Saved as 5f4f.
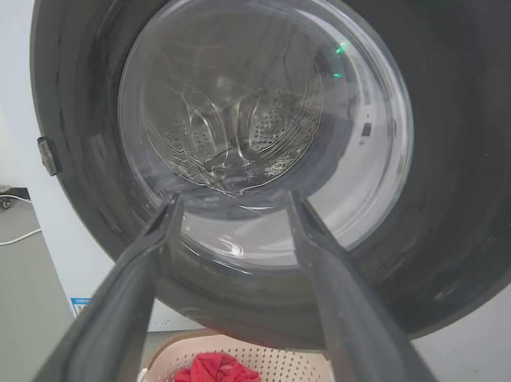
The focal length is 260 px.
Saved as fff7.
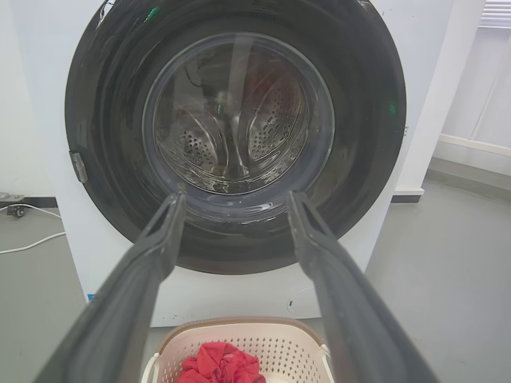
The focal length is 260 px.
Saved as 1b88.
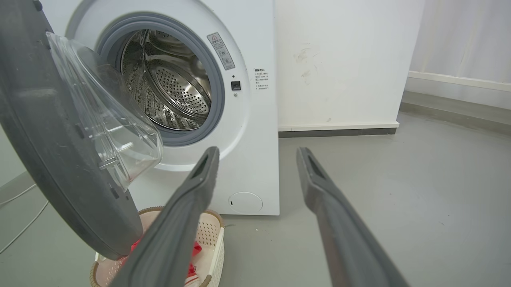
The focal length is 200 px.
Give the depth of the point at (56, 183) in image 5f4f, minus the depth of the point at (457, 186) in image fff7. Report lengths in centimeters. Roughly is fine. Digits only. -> -118
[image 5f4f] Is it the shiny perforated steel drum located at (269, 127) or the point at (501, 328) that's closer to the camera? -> shiny perforated steel drum located at (269, 127)
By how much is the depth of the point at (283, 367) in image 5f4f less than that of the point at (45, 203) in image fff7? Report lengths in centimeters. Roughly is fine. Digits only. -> 54
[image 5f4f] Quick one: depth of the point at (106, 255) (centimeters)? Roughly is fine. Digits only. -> 43
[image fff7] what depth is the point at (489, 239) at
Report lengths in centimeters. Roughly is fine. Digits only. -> 109
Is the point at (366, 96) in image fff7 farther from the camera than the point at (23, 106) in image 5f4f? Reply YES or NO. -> YES
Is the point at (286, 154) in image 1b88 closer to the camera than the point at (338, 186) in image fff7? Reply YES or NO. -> NO
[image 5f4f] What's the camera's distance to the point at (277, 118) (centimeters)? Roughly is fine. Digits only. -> 40
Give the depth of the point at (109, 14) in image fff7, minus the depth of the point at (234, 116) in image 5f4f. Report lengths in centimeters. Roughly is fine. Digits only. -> -10
